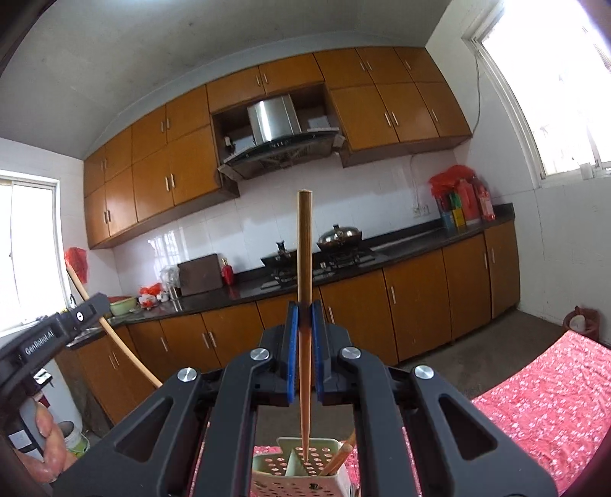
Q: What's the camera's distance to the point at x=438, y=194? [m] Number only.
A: 1.69
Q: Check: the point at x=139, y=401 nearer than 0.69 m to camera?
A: No
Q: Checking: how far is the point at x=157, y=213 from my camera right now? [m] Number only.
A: 1.53
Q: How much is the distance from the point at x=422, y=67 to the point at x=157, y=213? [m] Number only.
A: 2.50
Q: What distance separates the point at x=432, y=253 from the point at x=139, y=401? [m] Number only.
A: 2.31
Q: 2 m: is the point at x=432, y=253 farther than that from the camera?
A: No
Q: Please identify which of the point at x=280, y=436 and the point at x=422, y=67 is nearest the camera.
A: point at x=280, y=436
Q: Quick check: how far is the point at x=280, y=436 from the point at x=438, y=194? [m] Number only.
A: 2.05
